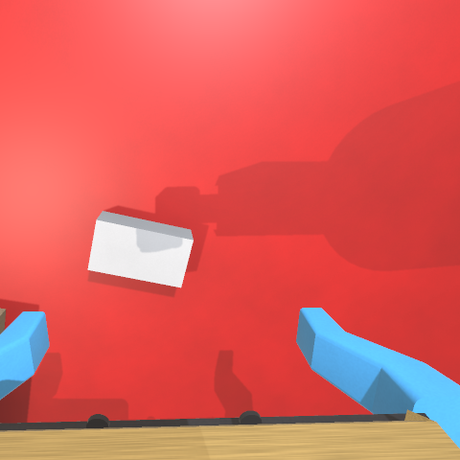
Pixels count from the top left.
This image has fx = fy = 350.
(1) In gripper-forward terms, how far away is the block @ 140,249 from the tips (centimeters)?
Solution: around 7.7 centimeters
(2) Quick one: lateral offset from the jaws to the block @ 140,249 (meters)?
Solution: left: 0.019 meters
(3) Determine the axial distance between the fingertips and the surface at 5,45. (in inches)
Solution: around 3.9 inches
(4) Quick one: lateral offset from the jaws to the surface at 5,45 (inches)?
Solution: left: 3.5 inches
